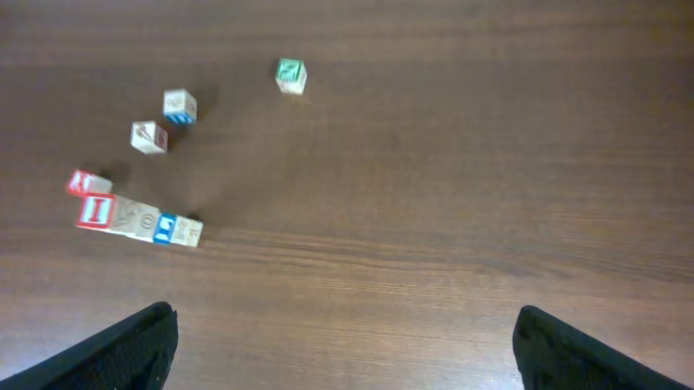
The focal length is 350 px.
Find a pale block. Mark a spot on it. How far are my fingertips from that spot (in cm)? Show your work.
Where the fingertips would meet: at (343, 323), depth ≈ 9.5 cm
Pale block: at (148, 134), depth ≈ 44.0 cm
Ahead = object depth - fingertip depth = 44.0 - 9.5 = 34.5 cm
Right of the fingertips ≈ -24.6 cm
Down from the fingertips ≈ -10.9 cm
Distance = sqrt(ahead^2 + right^2 + down^2) = sqrt(34.5^2 + (-24.6)^2 + (-10.9)^2) = 43.8 cm
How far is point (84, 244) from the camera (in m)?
0.447
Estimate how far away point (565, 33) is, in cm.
45.5
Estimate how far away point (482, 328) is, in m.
0.381
